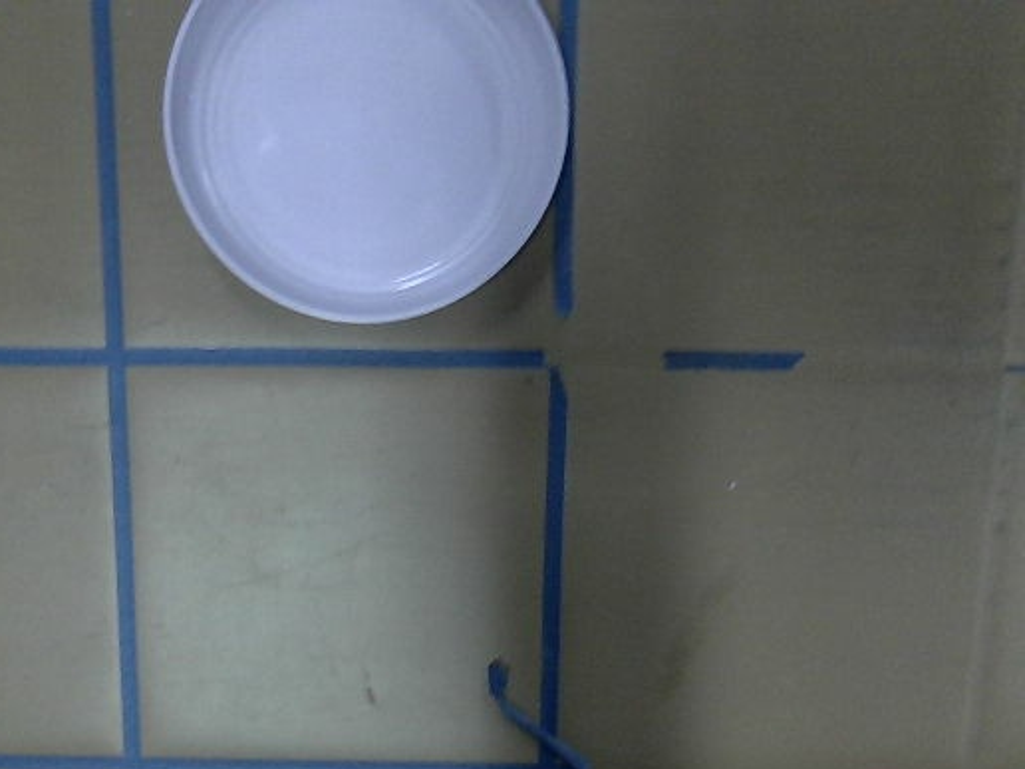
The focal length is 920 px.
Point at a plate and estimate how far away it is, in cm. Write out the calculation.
Pixel: (364, 148)
Edge pixels: (169, 161), (561, 161)
Span in pixels = 561 - 169 = 392 px
Actual span ≈ 19.7 cm
Distance = focal length × actual span / span in pixels = 920 × 19.7 / 392 = 46.2 cm
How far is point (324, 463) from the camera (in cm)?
50.7
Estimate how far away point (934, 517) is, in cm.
50.6
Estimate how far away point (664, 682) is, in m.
0.524
